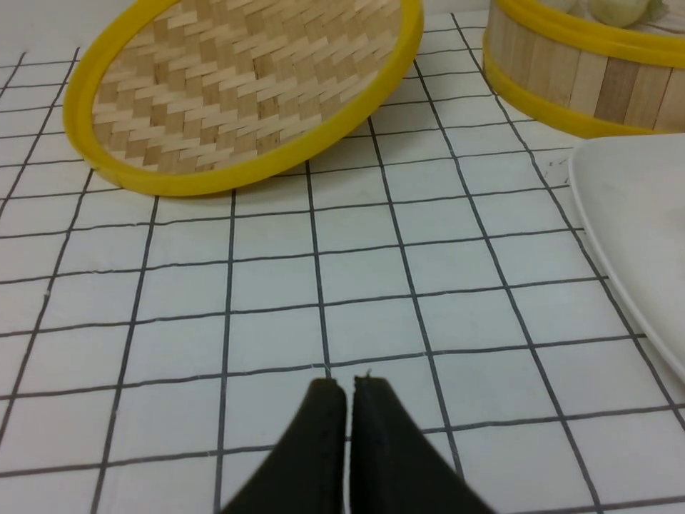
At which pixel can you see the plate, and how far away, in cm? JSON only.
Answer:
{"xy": [623, 208], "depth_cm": 35.7}

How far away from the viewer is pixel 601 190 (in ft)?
1.188

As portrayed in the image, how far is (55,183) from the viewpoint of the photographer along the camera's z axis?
1.345ft

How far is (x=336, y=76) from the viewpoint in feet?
1.396

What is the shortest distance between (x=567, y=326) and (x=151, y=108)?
11.97 inches

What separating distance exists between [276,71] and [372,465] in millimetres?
405

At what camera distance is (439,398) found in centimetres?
27.8

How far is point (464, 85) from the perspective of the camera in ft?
1.600

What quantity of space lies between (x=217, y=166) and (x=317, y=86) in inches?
3.55

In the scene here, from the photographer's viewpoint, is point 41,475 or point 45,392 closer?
point 41,475

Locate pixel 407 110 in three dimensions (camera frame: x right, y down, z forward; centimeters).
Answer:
(4.6, -10.5, 46.4)

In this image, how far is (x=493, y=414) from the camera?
0.271 metres

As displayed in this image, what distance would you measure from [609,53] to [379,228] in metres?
0.173

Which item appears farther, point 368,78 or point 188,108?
point 188,108

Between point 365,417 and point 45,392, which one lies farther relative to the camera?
point 45,392

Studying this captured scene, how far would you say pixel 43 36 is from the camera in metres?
0.567

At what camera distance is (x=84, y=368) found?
11.68 inches

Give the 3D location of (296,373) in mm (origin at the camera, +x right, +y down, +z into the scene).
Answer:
(-21, 53, 290)
